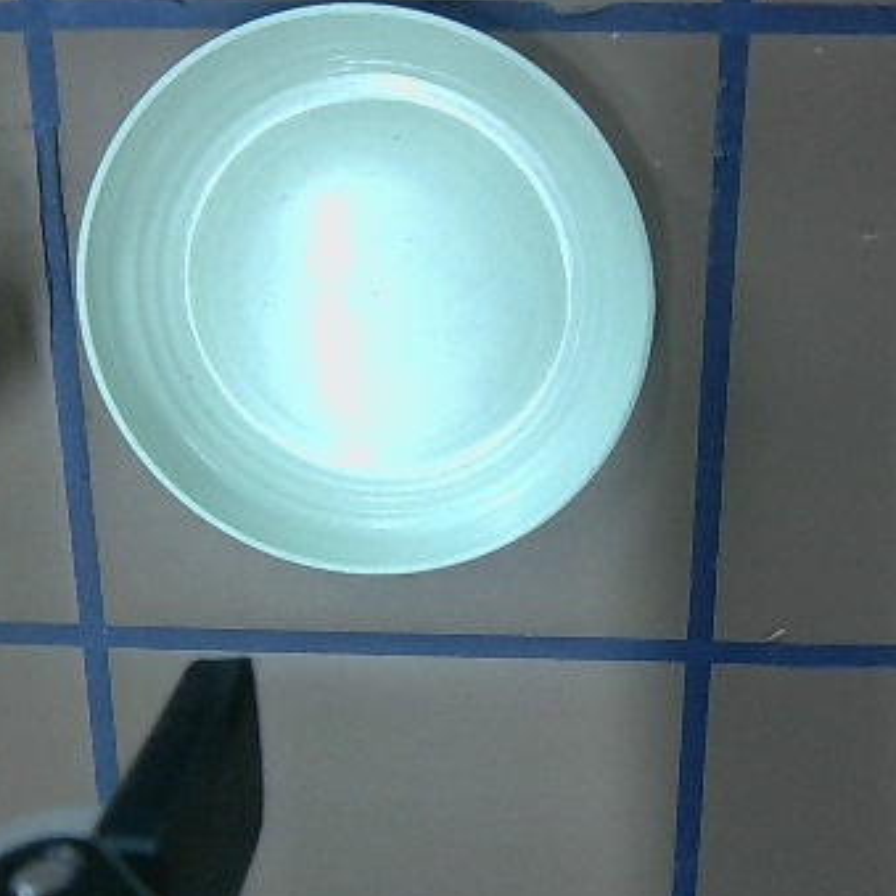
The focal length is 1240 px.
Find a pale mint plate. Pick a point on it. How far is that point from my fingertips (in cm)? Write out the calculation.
Where the fingertips would meet: pixel (628, 679), depth ~ 15.9 cm
Pale mint plate: pixel (368, 265), depth ~ 43.5 cm
Forward = object depth - fingertip depth = 43.5 - 15.9 = 27.6 cm
Right of the fingertips ~ -7.1 cm
Down from the fingertips ~ -7.9 cm
Distance = sqrt(forward**2 + right**2 + down**2) = sqrt(27.6**2 + (-7.1)**2 + (-7.9)**2) = 29.6 cm
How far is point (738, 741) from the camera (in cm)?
49.0
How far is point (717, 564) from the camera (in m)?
0.47
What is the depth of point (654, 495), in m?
0.46
